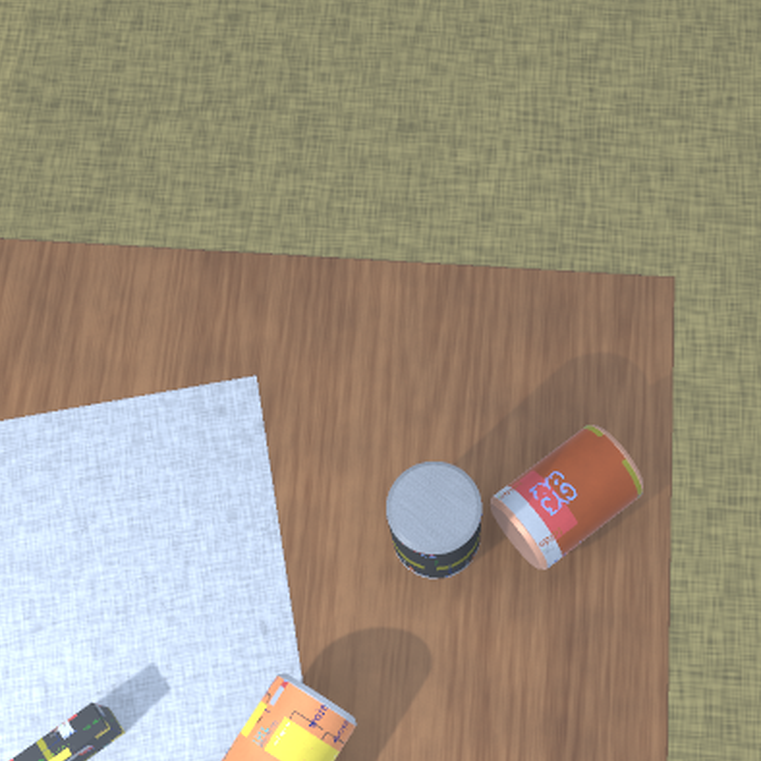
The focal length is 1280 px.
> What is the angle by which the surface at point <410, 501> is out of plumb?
90°.
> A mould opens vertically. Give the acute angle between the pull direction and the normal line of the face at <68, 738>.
1°.
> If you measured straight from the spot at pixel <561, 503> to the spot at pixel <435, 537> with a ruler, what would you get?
11 centimeters.
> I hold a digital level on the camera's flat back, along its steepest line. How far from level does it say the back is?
20°.
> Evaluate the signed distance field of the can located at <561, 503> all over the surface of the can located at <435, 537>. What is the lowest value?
1 centimeter.
